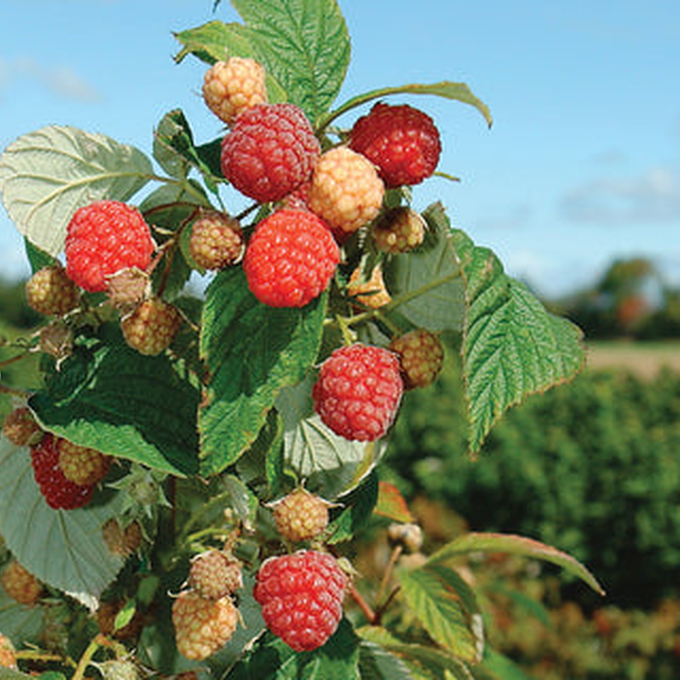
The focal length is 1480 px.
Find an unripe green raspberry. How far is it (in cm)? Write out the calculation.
Position in the image: (345, 190)
Endpoints: (336, 147), (355, 230)
Apparent span = √((355 - 336)² + (230 - 147)²) = 85 px
Real span ≈ 1.8 cm
Depth = focal length × real span / apparent span = 1480 × 1.8 / 85 = 31.3 cm
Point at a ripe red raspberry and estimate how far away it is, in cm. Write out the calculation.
Position in the image: (302, 598)
Endpoints: (296, 553), (307, 651)
Apparent span = √((307 - 296)² + (651 - 553)²) = 99 px
Real span ≈ 2.2 cm
Depth = focal length × real span / apparent span = 1480 × 2.2 / 99 = 32.9 cm
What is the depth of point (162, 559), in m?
0.36
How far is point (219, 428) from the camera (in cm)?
31.1
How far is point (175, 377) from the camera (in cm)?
33.6
